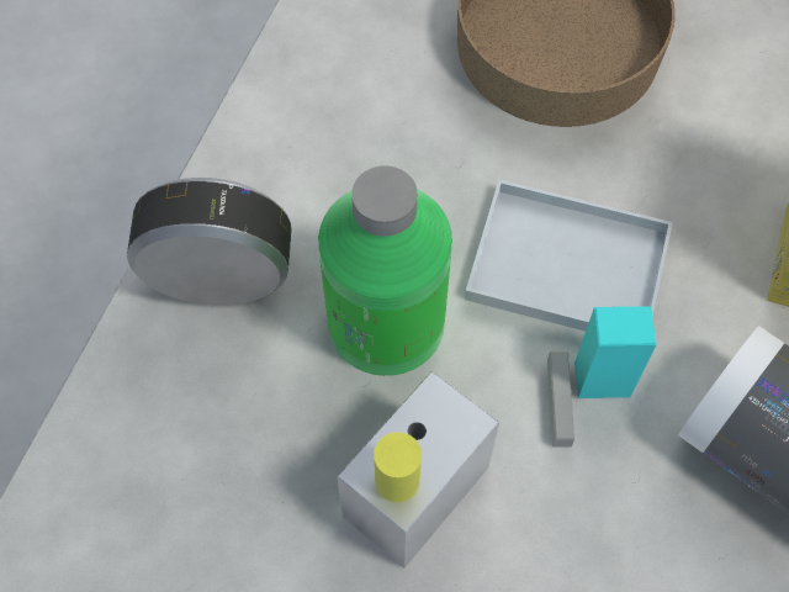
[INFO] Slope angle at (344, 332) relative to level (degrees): 90 degrees
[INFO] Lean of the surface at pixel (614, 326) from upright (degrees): 90 degrees
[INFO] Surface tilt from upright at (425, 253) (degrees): 36 degrees
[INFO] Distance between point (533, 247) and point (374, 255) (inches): 6.1 inches
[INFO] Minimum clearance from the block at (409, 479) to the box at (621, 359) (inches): 2.5 inches
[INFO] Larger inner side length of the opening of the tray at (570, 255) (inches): 3.9 inches
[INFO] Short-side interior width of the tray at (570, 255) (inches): 2.8 inches
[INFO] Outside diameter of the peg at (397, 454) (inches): 0.8 inches
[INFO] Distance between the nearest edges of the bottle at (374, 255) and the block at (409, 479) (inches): 1.2 inches
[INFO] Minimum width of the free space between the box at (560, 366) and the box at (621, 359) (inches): 0.2 inches
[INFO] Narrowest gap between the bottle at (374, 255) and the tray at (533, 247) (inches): 0.5 inches
